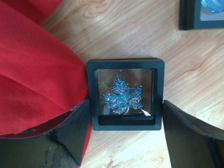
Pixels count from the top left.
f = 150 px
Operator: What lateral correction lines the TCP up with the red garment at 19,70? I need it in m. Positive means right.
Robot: -0.089
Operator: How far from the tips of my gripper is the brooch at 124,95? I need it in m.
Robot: 0.008
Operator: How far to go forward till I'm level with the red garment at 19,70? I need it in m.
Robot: 0.007
